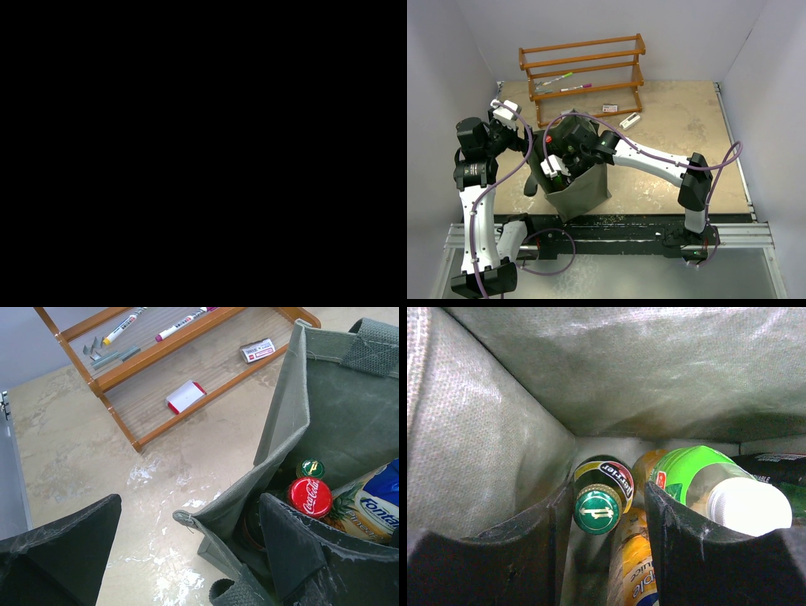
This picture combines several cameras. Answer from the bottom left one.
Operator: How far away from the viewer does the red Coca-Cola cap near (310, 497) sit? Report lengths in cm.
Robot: The camera is separated from the red Coca-Cola cap near (310, 497) by 15.1 cm.
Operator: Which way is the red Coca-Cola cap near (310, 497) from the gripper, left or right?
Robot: To grasp the red Coca-Cola cap near (310, 497), the jaws have to slide right.
